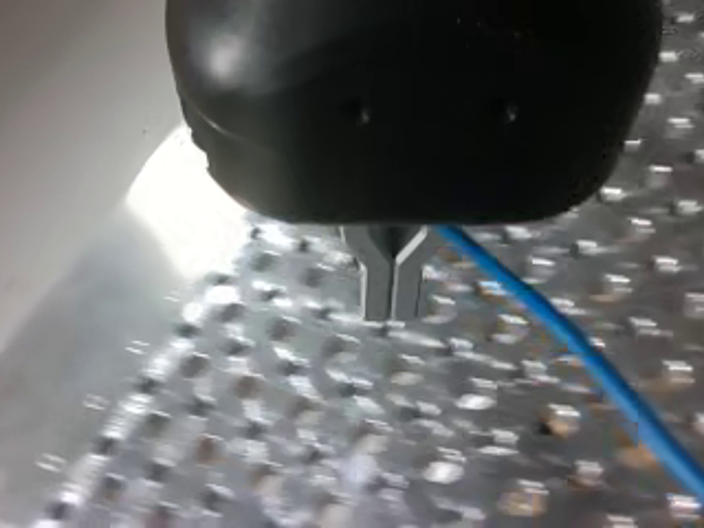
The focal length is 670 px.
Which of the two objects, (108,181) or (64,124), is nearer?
(108,181)

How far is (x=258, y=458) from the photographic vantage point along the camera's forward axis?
17.5 centimetres

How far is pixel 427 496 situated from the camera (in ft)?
0.519

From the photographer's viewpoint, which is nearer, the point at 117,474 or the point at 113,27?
the point at 117,474

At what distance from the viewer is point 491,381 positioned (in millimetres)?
171

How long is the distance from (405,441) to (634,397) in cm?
5.6

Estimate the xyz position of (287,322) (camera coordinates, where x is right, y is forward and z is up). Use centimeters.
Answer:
(-1.9, 19.9, -1.7)

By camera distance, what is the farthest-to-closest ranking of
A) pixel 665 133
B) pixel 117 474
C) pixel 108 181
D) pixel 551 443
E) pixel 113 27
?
pixel 113 27, pixel 108 181, pixel 665 133, pixel 117 474, pixel 551 443

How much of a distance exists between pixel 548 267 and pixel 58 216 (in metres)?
0.183

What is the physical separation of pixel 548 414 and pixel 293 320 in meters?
0.077

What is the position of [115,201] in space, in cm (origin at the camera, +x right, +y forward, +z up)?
(-9.0, 25.4, 2.4)

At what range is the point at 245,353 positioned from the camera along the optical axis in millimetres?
196

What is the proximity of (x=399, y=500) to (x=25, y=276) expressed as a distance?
163 mm

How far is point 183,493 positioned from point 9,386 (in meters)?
0.078

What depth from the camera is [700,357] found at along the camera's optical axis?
162mm

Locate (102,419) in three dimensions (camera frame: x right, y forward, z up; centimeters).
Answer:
(-7.4, 19.5, -4.6)

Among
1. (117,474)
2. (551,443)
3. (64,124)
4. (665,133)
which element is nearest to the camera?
(551,443)

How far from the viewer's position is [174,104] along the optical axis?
280 millimetres

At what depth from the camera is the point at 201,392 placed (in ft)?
0.630

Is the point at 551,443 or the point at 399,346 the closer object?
the point at 551,443

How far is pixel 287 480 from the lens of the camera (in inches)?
6.67

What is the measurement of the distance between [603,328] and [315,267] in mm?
86

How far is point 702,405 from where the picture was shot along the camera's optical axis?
15.5 cm
